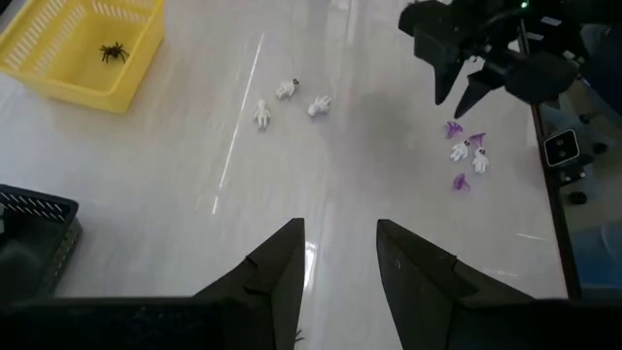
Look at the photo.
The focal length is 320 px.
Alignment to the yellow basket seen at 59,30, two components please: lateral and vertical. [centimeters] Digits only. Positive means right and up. -29.4, 9.2
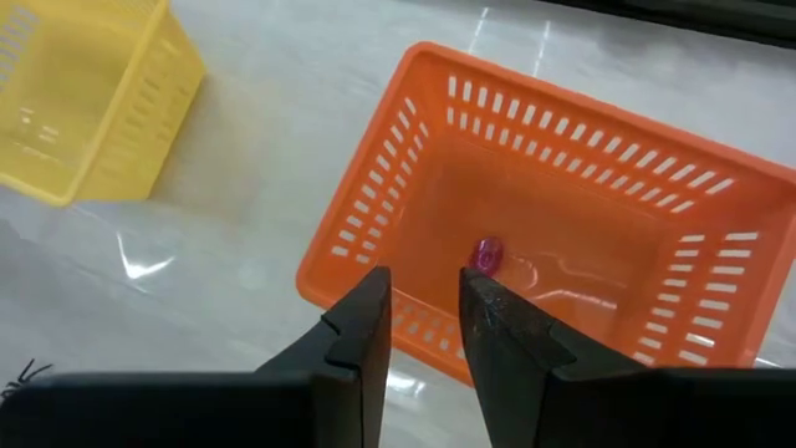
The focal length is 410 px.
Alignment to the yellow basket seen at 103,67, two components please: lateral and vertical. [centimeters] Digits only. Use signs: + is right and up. -19.3, 5.9
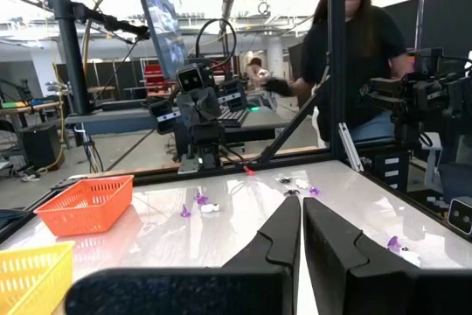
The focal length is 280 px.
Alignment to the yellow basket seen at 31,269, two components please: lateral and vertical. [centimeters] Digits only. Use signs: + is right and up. -32.2, -19.7
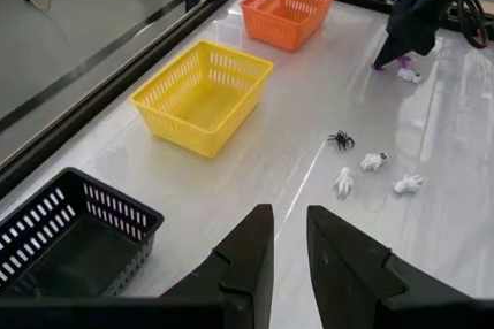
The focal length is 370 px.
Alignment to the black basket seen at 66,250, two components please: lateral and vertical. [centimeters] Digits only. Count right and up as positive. -18.8, -14.3
